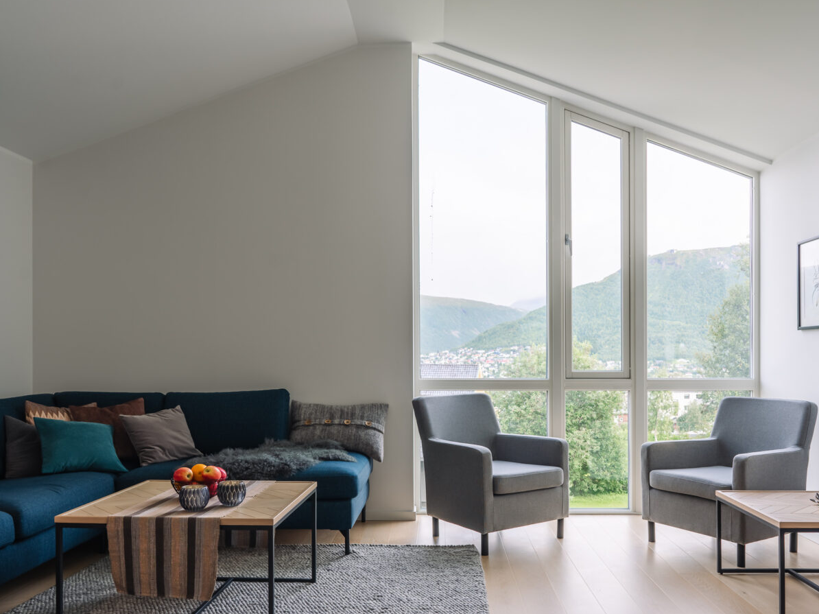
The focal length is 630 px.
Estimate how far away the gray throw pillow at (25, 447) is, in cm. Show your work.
Edges: (11, 416), (13, 478)
Physical size ≈ 34.1 cm
Size in pixels = sqrt((13 - 11)^2 + (478 - 416)^2) = 62 px
Distance = focal length * physical size / size in pixels = 630 * 34.1 / 62 = 346.5 cm
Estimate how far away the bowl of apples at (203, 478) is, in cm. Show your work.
Edges: (174, 472), (225, 479)
Physical size ≈ 21.8 cm
Size in pixels = sqrt((225 - 174)^2 + (479 - 472)^2) = 51 px
Distance = focal length * physical size / size in pixels = 630 * 21.8 / 51 = 269.3 cm
